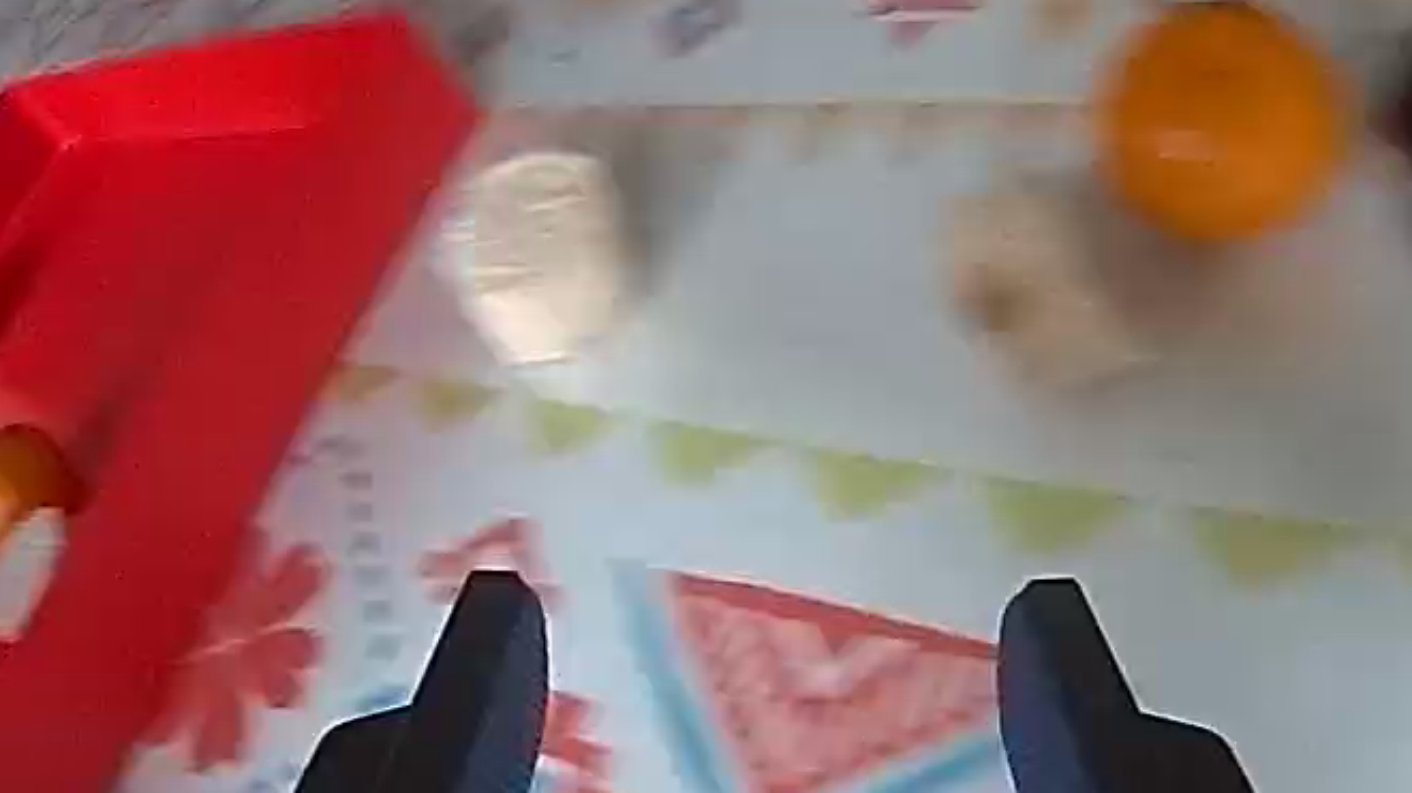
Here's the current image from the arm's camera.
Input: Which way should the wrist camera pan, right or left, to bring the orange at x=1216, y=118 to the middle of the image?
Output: Right
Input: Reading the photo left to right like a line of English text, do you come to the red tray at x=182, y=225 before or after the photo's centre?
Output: Before
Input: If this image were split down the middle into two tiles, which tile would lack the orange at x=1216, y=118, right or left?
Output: Left
